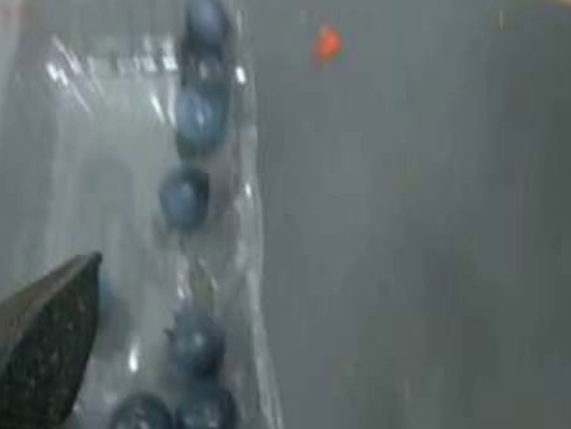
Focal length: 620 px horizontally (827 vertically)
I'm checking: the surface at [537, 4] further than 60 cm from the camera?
no
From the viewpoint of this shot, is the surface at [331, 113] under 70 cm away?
yes
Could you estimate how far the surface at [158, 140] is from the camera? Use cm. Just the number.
28.0
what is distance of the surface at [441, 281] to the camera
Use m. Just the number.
0.246
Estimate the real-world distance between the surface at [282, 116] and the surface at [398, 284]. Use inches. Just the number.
3.4
